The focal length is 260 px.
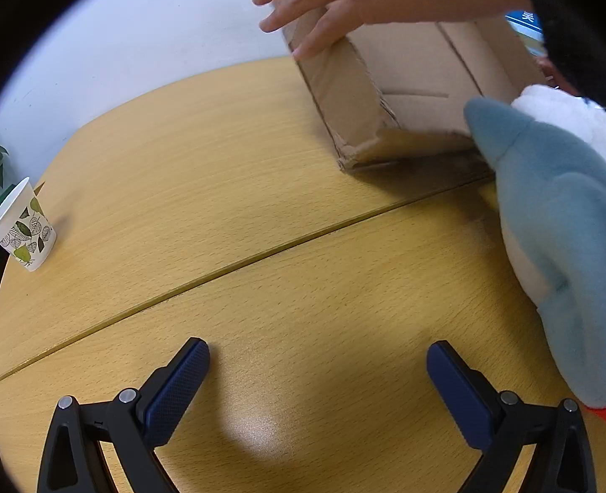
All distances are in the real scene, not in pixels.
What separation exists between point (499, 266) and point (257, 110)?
0.303 m

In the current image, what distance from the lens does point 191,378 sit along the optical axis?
0.087 meters

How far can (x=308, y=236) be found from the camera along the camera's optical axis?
15.7cm

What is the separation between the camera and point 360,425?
0.089 m

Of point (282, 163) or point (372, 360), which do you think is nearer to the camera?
point (372, 360)

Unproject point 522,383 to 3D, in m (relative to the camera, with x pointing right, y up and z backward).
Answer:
(0.118, -0.072, -0.088)

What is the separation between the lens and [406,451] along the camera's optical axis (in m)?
0.078

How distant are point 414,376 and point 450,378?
26 mm

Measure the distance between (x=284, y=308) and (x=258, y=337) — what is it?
0.065ft

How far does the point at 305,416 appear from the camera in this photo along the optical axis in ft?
0.305

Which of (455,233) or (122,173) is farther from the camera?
(122,173)

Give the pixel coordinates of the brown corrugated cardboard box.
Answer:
(404, 96)

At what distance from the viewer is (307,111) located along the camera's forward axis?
0.279m

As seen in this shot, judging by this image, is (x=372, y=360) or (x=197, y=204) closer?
(x=372, y=360)

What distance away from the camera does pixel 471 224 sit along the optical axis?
15.9 centimetres

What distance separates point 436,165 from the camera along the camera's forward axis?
20.1cm

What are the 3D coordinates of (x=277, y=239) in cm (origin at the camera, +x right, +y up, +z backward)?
(-1.5, 0.4, -15.6)

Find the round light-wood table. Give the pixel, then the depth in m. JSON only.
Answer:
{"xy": [214, 192], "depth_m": 0.189}

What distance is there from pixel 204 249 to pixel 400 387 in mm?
133
